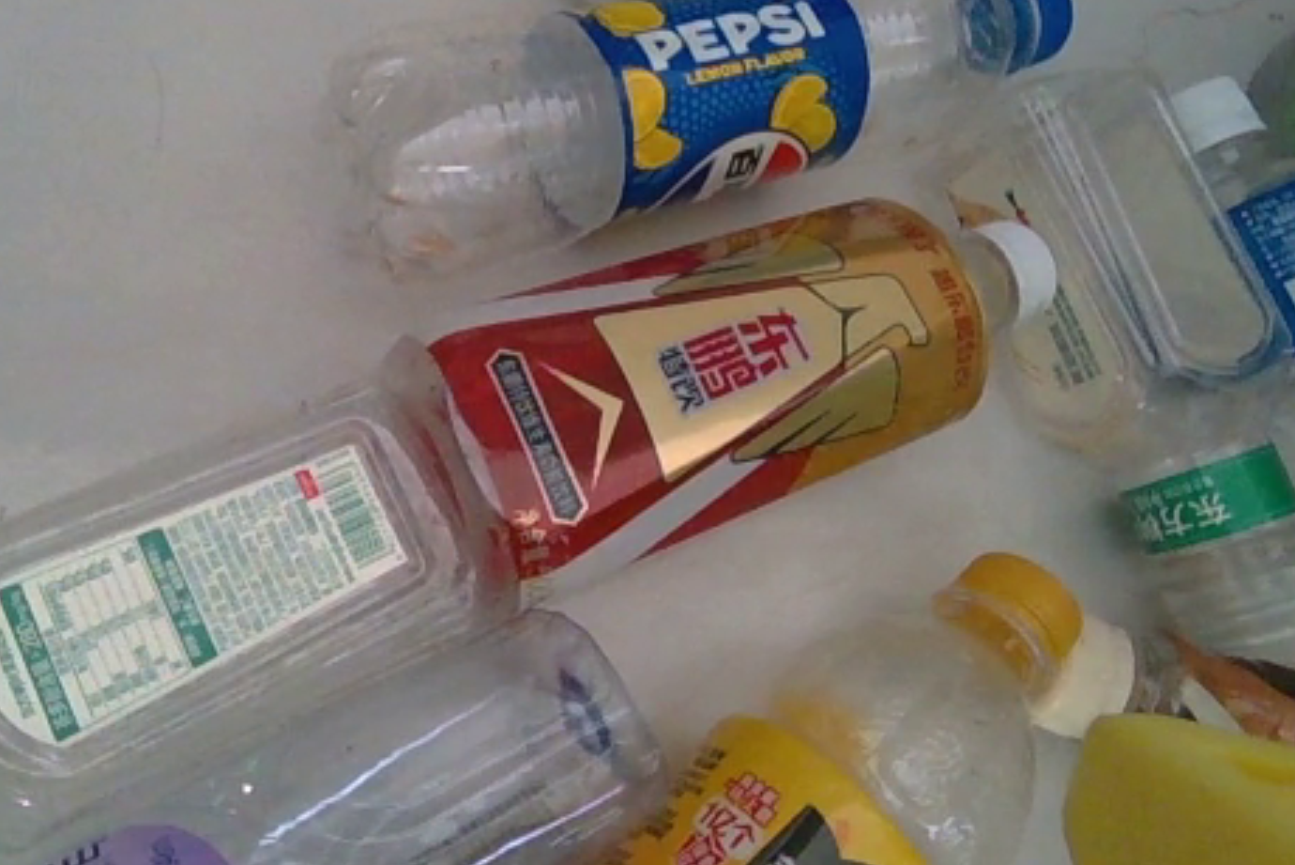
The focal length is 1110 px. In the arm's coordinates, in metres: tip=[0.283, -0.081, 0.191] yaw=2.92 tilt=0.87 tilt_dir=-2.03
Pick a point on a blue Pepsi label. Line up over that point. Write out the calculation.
Blue Pepsi label: pixel (744, 80)
Where the gripper would land: (334, 795)
Offset right in the image ≈ 0.092 m
Offset up in the image ≈ 0.167 m
Image right, in the arm's axes = (cos(yaw), sin(yaw)) = (cos(2.92), sin(2.92)) = (-0.976, 0.220)
Image up, in the arm's axes = (-sin(yaw), cos(yaw)) = (-0.220, -0.976)
Move = offset right × image right + offset up × image up = 0.092 × (-0.976, 0.220) + 0.167 × (-0.220, -0.976) = (-0.127, -0.143) m
Target = tip + move = (0.283, -0.081) + (-0.127, -0.143) = (0.156, -0.224) m
Length of the move = √((-0.127)² + (-0.143)²) = 0.191 m
Already lined up (within 0.02 m)? 0.191 ≥ 0.02, so no
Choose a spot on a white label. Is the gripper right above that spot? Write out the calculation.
White label: pixel (99, 629)
Where the gripper would land: (334, 795)
Offset right in the image ≈ -0.045 m
Offset up in the image ≈ 0.028 m
Image right, in the arm's axes = (cos(yaw), sin(yaw)) = (cos(2.92), sin(2.92)) = (-0.976, 0.220)
Image up, in the arm's axes = (-sin(yaw), cos(yaw)) = (-0.220, -0.976)
Move = offset right × image right + offset up × image up = -0.045 × (-0.976, 0.220) + 0.028 × (-0.220, -0.976) = (0.038, -0.037) m
Target = tip + move = (0.283, -0.081) + (0.038, -0.037) = (0.321, -0.118) m
Length of the move = √(0.038² + (-0.037)²) = 0.053 m
Lined up (within 0.02 m)? 0.053 ≥ 0.02, so no
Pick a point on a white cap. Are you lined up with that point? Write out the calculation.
White cap: pixel (1214, 111)
Where the gripper would land: (334, 795)
Offset right in the image ≈ 0.260 m
Offset up in the image ≈ 0.195 m
Image right, in the arm's axes = (cos(yaw), sin(yaw)) = (cos(2.92), sin(2.92)) = (-0.976, 0.220)
Image up, in the arm's axes = (-sin(yaw), cos(yaw)) = (-0.220, -0.976)
Move = offset right × image right + offset up × image up = 0.260 × (-0.976, 0.220) + 0.195 × (-0.220, -0.976) = (-0.297, -0.133) m
Target = tip + move = (0.283, -0.081) + (-0.297, -0.133) = (-0.014, -0.214) m
Length of the move = √((-0.297)² + (-0.133)²) = 0.325 m
Lined up (within 0.02 m)? 0.325 ≥ 0.02, so no
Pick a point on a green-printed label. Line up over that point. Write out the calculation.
Green-printed label: pixel (1214, 502)
Where the gripper would land: (334, 795)
Offset right in the image ≈ 0.230 m
Offset up in the image ≈ 0.071 m
Image right, in the arm's axes = (cos(yaw), sin(yaw)) = (cos(2.92), sin(2.92)) = (-0.976, 0.220)
Image up, in the arm's axes = (-sin(yaw), cos(yaw)) = (-0.220, -0.976)
Move = offset right × image right + offset up × image up = 0.230 × (-0.976, 0.220) + 0.071 × (-0.220, -0.976) = (-0.240, -0.019) m
Target = tip + move = (0.283, -0.081) + (-0.240, -0.019) = (0.043, -0.100) m
Length of the move = √((-0.240)² + (-0.019)²) = 0.241 m
Already lined up (within 0.02 m)? 0.241 ≥ 0.02, so no
